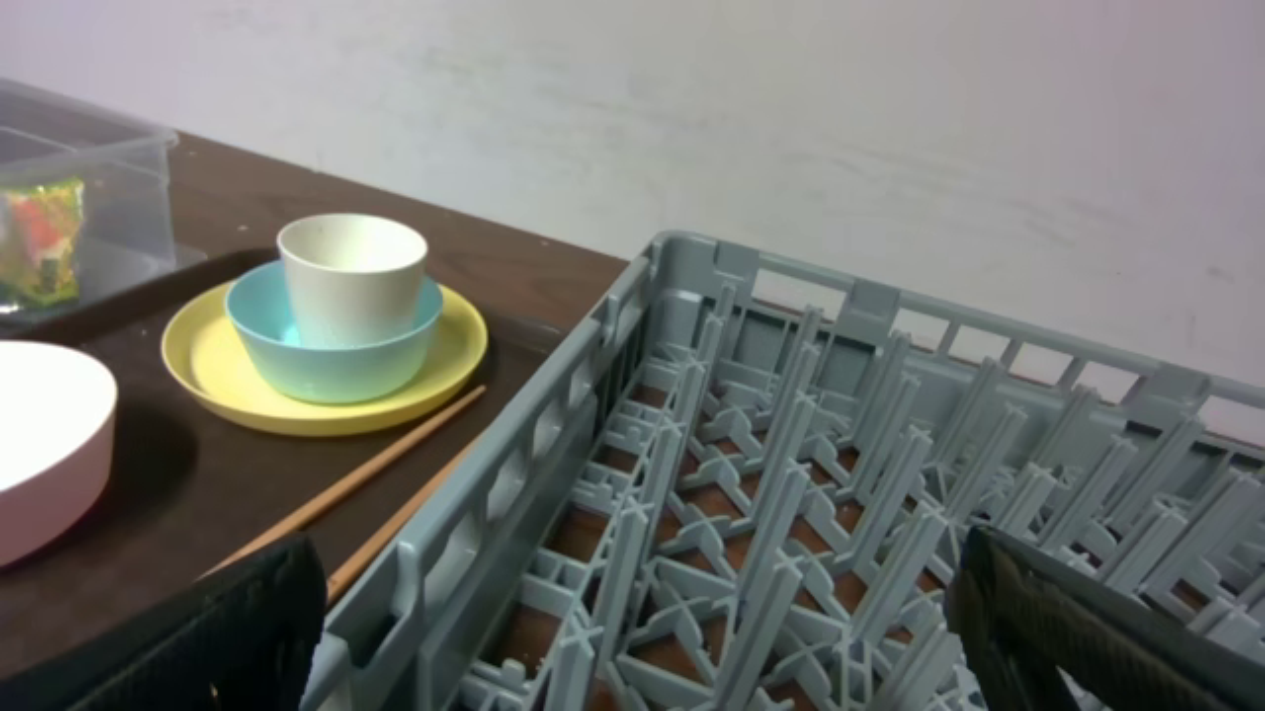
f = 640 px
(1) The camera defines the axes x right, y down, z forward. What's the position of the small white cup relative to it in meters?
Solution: (-0.160, -0.057, 0.373)
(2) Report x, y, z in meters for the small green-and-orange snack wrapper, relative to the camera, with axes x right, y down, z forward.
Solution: (-0.330, -0.082, 0.359)
